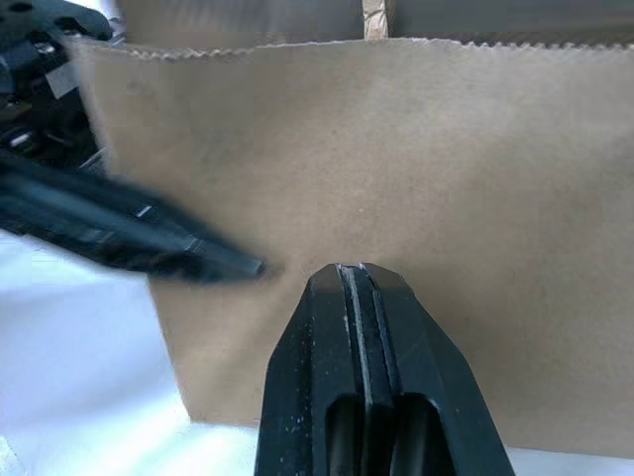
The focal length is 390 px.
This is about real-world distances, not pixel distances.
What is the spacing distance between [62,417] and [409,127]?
0.553ft

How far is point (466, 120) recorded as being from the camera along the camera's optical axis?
8.0 centimetres

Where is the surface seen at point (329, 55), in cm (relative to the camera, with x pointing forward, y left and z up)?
(7.8, -0.4, 3.7)

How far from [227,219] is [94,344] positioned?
117mm

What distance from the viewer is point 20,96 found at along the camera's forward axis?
100mm

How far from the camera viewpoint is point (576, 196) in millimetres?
79

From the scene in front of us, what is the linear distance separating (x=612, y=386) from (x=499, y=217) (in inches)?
2.14

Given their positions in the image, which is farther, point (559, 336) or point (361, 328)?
point (559, 336)

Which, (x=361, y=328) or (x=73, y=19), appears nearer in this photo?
(x=361, y=328)

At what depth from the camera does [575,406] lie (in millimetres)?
101

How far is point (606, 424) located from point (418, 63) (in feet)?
0.341

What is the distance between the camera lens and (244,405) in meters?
0.127

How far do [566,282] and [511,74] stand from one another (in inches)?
1.86

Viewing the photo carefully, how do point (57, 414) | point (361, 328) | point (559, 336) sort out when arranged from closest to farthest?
point (361, 328)
point (559, 336)
point (57, 414)

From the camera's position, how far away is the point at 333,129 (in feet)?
0.281

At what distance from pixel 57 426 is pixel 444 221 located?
0.164 metres

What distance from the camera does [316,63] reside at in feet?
0.259

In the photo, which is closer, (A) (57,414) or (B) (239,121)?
(B) (239,121)

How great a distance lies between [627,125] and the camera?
7.2 cm

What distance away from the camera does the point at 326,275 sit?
8.7 centimetres

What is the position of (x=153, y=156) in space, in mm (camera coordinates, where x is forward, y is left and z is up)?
(97, 39, 21)

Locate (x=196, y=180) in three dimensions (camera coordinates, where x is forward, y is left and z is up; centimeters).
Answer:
(9.8, 2.9, 1.4)

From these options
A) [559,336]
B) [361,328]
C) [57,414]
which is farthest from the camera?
[57,414]
